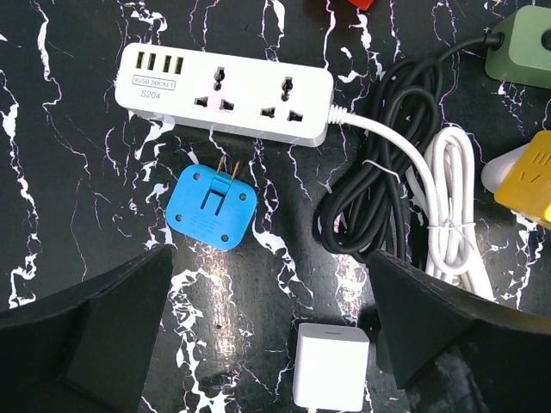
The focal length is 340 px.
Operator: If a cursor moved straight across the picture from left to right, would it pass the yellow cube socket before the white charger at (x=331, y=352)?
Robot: No
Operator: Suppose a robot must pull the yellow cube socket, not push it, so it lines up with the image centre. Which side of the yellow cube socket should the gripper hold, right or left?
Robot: Left
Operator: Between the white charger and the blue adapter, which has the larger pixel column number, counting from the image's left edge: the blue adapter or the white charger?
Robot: The white charger
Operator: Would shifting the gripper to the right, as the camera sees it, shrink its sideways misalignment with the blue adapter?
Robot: No
